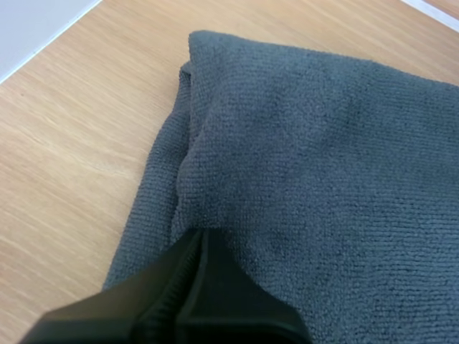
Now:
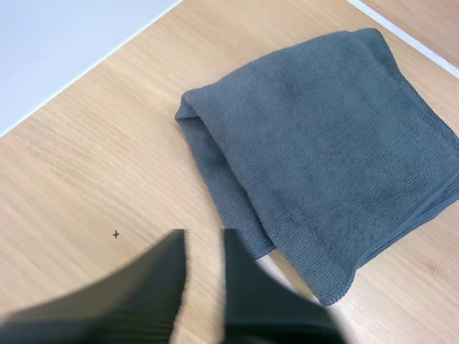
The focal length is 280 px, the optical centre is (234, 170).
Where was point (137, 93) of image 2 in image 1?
[30, 164]
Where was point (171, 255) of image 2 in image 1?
on the gripper
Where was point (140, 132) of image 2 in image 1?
[37, 238]
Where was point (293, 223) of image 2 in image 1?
out of view
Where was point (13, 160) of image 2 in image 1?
out of view
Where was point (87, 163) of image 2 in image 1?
out of view
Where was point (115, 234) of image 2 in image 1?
out of view
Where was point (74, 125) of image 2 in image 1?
out of view
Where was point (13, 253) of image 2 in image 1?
out of view
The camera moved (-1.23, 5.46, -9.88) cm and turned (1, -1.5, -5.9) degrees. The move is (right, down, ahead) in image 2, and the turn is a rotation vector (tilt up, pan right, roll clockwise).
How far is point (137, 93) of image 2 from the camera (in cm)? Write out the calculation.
In image 1: (30, 164)
Lens distortion: small
Without the rotation = (30, 164) rotated by (-1, 1.5, 5.9) degrees = (43, 149)
Parallax in x = 43 - 137 = -94 px
Pixels from centre = 43 - 234 = -191 px
Depth = (focal length * move right - pixels from centre * move ahead) / parallax = (280 * (-1.23) - (-191) * (-9.88)) / (-94) = (-344.4 - 1887.08) / (-94) = -2231.48 / (-94) = 23.7 cm
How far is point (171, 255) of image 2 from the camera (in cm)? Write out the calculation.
In image 1: it moves with the camera, so can't triangulate
Depth by eye ~ 8.5 cm
